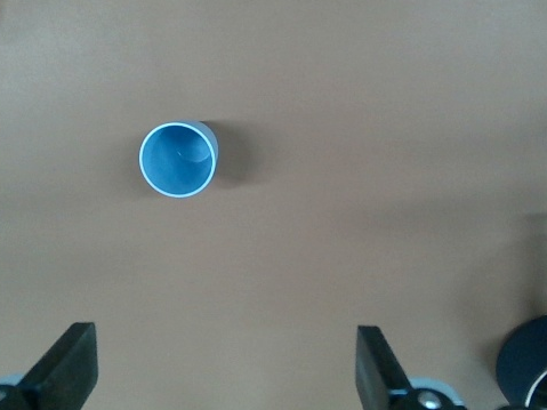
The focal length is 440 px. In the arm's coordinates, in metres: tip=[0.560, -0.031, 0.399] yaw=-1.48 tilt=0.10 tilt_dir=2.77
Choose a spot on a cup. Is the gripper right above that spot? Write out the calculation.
Cup: pixel (179, 151)
Where the gripper would land: (262, 156)
Error right in the picture ≈ -0.105 m
Error up in the picture ≈ 0.008 m
Picture right, in the arm's axes = (cos(yaw), sin(yaw)) = (cos(-1.48), sin(-1.48)) = (0.091, -0.996)
Picture up, in the arm's axes = (-sin(yaw), cos(yaw)) = (0.996, 0.091)
Move = error right × picture right + error up × picture up = -0.105 × (0.091, -0.996) + 0.008 × (0.996, 0.091) = (-0.002, 0.105) m
Target = tip + move = (0.560, -0.031) + (-0.002, 0.105) = (0.558, 0.074) m
Distance to move = √((-0.002)² + 0.105²) = 0.105 m
Lined up (within 0.02 m)? 0.105 ≥ 0.02, so no
